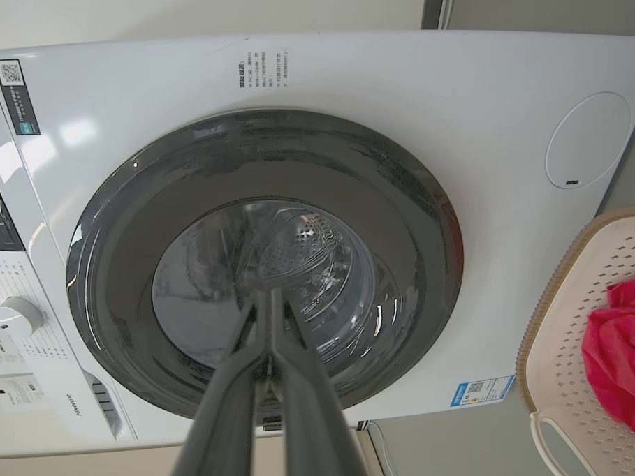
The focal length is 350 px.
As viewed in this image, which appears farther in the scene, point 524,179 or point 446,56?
point 524,179

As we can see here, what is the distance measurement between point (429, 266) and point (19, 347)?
23.05 inches

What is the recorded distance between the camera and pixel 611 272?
41.4cm

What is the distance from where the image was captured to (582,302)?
1.423 feet

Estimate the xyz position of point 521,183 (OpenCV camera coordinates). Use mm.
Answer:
(235, -63, 430)

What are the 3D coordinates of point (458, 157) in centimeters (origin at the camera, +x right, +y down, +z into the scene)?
(15.3, -8.8, 39.7)

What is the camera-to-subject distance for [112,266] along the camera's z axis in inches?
13.91

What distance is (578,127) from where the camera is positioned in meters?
0.407

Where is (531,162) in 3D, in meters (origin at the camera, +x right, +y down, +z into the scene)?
(0.240, -0.085, 0.418)

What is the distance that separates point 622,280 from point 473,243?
6.22 inches

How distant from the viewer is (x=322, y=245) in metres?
0.465

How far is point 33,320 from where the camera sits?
392mm

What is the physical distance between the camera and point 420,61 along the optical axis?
1.117 ft

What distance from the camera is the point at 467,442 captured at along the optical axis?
852 millimetres

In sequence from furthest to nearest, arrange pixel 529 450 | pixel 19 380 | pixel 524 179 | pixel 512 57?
pixel 529 450 → pixel 19 380 → pixel 524 179 → pixel 512 57

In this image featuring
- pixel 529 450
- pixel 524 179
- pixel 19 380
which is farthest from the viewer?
pixel 529 450

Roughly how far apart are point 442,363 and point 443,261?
9.09 inches

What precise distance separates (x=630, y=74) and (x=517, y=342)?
1.276 ft

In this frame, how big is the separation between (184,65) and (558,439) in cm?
61.9

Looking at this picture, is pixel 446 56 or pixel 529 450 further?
pixel 529 450

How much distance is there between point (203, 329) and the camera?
18.81 inches

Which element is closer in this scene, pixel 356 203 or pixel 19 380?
pixel 356 203

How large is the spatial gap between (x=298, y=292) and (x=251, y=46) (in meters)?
0.325
